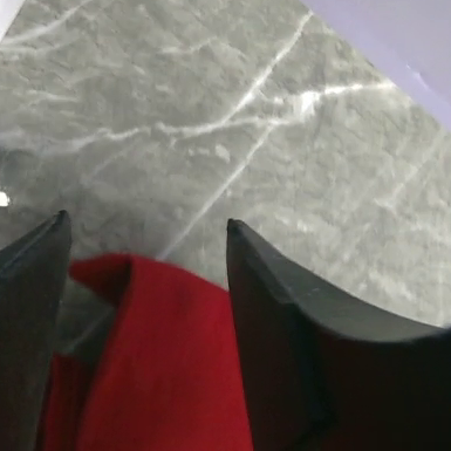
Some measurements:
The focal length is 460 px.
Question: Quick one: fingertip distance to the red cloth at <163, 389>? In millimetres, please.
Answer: 66 mm.

